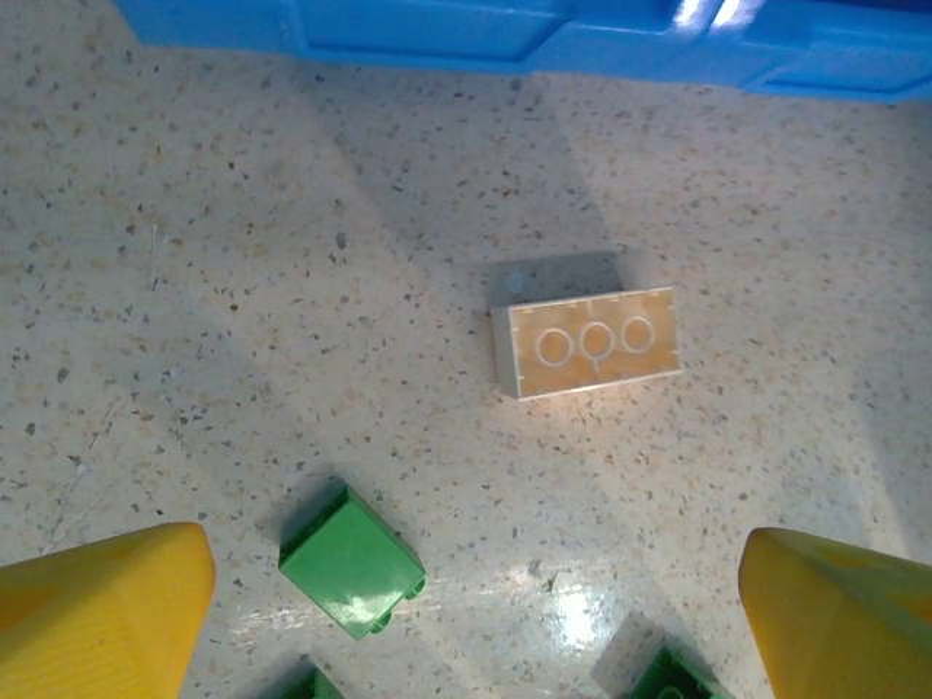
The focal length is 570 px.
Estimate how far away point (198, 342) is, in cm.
18.2
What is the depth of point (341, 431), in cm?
19.6
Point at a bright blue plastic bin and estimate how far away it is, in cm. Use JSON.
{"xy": [778, 47], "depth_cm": 16.7}
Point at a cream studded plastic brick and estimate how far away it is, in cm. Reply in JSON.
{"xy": [580, 342], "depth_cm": 19.4}
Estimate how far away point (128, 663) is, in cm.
7.3
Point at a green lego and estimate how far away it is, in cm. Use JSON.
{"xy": [347, 561], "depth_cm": 18.5}
